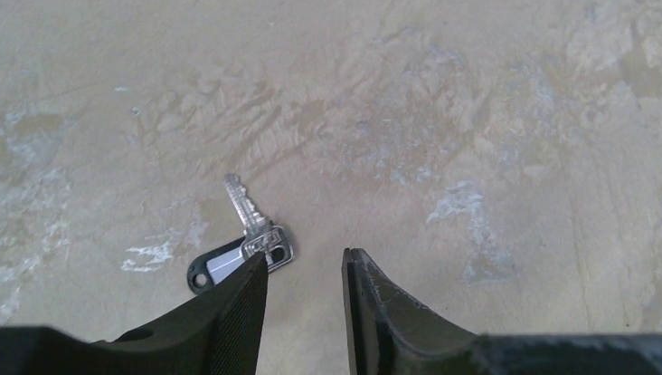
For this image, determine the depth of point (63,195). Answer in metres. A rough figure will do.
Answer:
0.19 m.
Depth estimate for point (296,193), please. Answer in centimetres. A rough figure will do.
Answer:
20 cm.
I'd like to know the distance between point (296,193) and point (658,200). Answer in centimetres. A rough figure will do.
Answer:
21 cm.
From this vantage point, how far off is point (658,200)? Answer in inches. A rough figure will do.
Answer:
9 in.
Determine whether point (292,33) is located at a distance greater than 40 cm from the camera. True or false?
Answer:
False.
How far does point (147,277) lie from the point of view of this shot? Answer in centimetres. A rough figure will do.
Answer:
19 cm.
